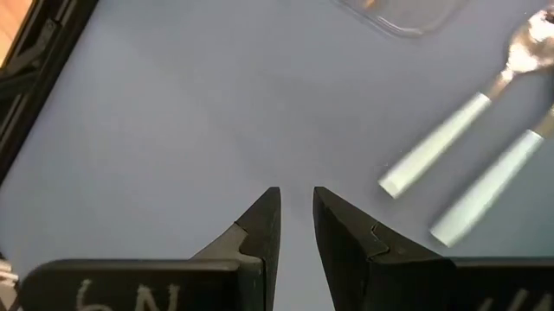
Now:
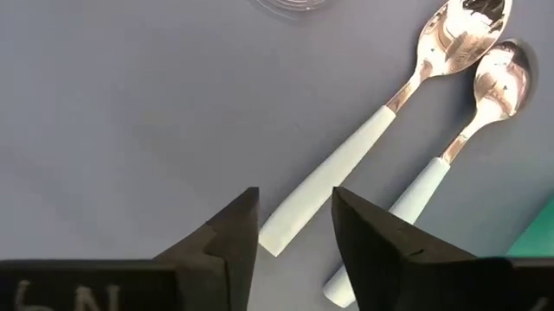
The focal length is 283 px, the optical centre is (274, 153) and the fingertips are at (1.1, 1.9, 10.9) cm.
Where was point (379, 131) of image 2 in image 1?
[475, 113]
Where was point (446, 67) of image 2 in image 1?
[534, 65]
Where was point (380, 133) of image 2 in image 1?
[476, 114]
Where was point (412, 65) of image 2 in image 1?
[504, 63]
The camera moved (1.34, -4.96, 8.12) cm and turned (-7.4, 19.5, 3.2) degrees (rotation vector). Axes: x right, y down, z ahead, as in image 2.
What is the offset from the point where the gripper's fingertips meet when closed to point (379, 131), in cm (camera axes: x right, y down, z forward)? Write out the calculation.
Match in image 1: (475, 113)
Lens distortion: small
Corrected for the turn = (475, 113) rotated by (7.4, -19.5, -3.2) degrees = (355, 76)
Disparity in y = 76 - 131 = -55 px
Pixels from centre = 76 - 153 = -77 px
Depth = (focal length * move down - pixels from centre * move ahead) / disparity = (283 * (-4.96) - (-77) * 8.12) / (-55) = (-1403.68 - (-625.24)) / (-55) = -778.44 / (-55) = 14.2 cm
Right of the camera = (x - centre x) * depth / focal length = (379 - 274) * 14.2 / 283 = 5.3 cm
Down from the camera = (y - centre y) * depth / focal length = (131 - 153) * 14.2 / 283 = -1.1 cm
Offset = (right, down, depth) - fingertips = (5.3, -1.1, 14.2) - (1.1, 1.9, 10.9) = (4.2, -3.0, 3.3) cm
Between the fingers? no
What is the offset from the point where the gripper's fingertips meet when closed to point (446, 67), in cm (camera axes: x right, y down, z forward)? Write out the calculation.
Match in image 1: (534, 65)
Lens distortion: small
Corrected for the turn = (534, 65) rotated by (7.4, -19.5, -3.2) degrees = (397, 36)
Disparity in x = 397 - 446 = -49 px
Pixels from centre = 397 - 274 = 123 px
Depth = (focal length * move right - pixels from centre * move ahead) / disparity = (283 * 1.34 - 123 * 8.12) / (-49) = (379.22 - 998.76) / (-49) = -619.54 / (-49) = 12.6 cm
Right of the camera = (x - centre x) * depth / focal length = (446 - 274) * 12.6 / 283 = 7.7 cm
Down from the camera = (y - centre y) * depth / focal length = (67 - 153) * 12.6 / 283 = -3.8 cm
Offset = (right, down, depth) - fingertips = (7.7, -3.8, 12.6) - (1.1, 1.9, 10.9) = (6.6, -5.7, 1.7) cm
Between the fingers? no
